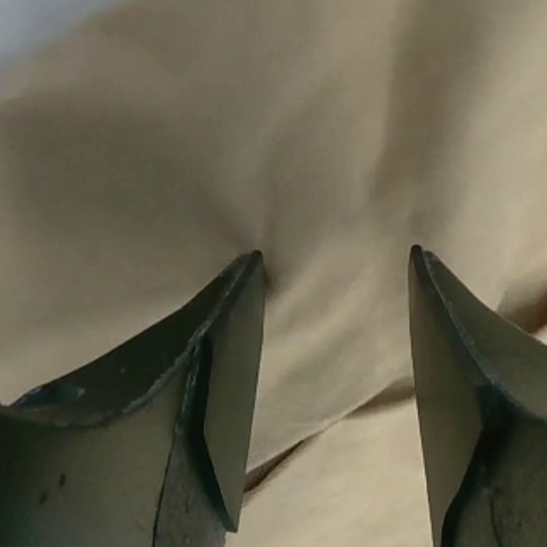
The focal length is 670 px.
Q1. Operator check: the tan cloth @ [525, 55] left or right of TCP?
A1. For the tan cloth @ [525, 55], it's right.

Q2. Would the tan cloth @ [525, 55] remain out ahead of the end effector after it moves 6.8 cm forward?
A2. no

